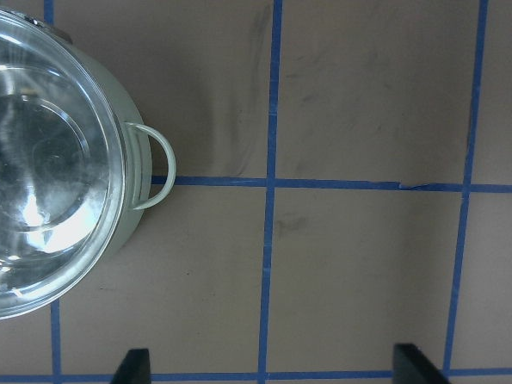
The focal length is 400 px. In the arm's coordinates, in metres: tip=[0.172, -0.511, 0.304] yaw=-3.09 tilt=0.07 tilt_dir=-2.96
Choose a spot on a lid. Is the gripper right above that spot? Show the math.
Lid: pixel (42, 157)
Going straight down, the gripper lands at: (231, 235)
Error right in the image ≈ -0.171 m
Error up in the image ≈ 0.089 m
Image right, in the arm's axes = (cos(yaw), sin(yaw)) = (cos(-3.09), sin(-3.09)) = (-0.999, -0.052)
Image up, in the arm's axes = (-sin(yaw), cos(yaw)) = (0.052, -0.999)
Move = error right × image right + error up × image up = -0.171 × (-0.999, -0.052) + 0.089 × (0.052, -0.999) = (0.175, -0.080) m
Goal = tip + move = (0.172, -0.511) + (0.175, -0.080) = (0.347, -0.591) m
Distance to move = √(0.175² + (-0.080)²) = 0.192 m
Lined up (within 0.02 m)? 0.192 ≥ 0.02, so no
